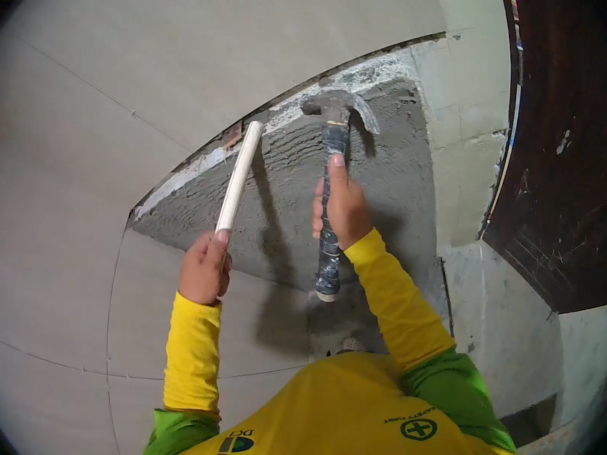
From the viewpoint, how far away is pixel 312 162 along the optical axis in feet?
1.434

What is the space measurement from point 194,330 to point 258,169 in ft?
1.037

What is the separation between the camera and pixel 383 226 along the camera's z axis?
71.6 centimetres

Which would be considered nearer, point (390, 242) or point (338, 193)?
point (338, 193)

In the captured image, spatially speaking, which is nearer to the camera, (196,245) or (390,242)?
(196,245)

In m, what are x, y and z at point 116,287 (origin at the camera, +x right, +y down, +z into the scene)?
(-0.615, 0.197, 0.572)

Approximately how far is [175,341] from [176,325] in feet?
0.089

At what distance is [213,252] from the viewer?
31.2cm

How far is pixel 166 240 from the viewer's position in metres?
0.731

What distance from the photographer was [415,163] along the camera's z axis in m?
0.438

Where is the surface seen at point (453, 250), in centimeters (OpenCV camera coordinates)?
(84.6, 12.6, 112.9)

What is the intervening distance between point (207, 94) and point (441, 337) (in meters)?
0.556

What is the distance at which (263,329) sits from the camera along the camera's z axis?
3.767 ft

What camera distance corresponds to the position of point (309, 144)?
0.393m

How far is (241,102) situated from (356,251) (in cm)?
31.5

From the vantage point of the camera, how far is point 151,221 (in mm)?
628

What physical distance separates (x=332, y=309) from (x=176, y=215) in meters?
1.149

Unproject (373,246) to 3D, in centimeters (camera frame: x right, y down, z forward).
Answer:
(9.4, 2.5, 30.4)

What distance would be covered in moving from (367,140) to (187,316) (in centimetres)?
40.3

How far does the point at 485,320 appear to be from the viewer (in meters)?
0.927
